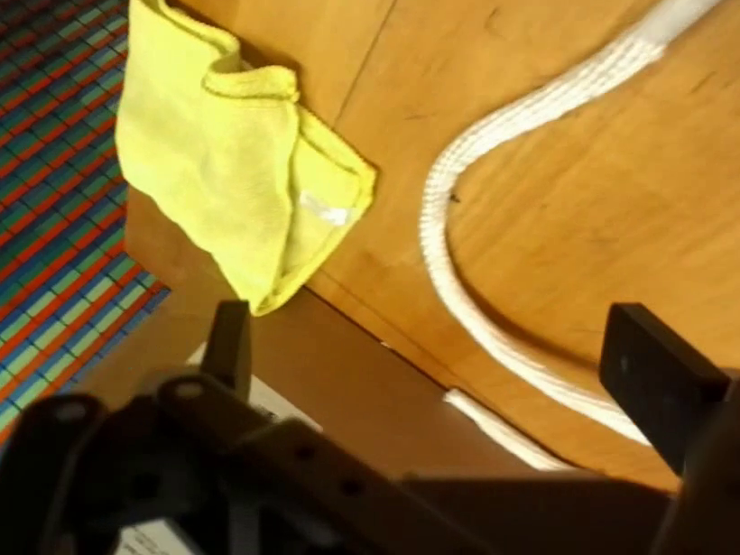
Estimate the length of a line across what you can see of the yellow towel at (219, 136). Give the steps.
Real size ~ 18.3 cm
Endpoints: (129, 41), (330, 252)
Size in the image = sqrt((330 - 129)**2 + (252 - 41)**2) = 291 px
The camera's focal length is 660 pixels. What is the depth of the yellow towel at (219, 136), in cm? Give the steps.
Depth = focal length * real size / size in the image = 660 * 18.3 / 291 = 41.5 cm
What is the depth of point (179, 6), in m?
0.382
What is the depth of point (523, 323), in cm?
38.2
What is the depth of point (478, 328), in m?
0.385
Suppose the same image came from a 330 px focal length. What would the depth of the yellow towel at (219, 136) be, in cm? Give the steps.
Depth = focal length * real size / size in the image = 330 * 18.3 / 291 = 20.8 cm
